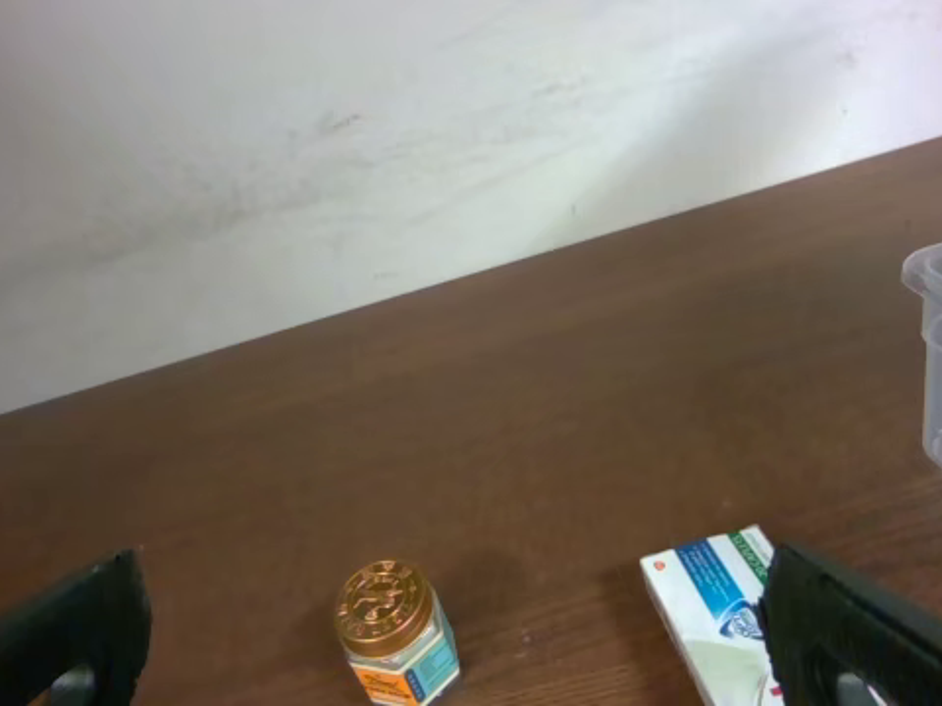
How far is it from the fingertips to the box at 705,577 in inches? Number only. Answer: 7.3
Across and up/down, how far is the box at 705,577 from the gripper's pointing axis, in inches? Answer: right 3.7; down 4.5
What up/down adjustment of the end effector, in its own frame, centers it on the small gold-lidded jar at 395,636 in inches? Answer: down 4.9
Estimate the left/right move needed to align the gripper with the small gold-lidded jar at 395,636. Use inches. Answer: left 0.9
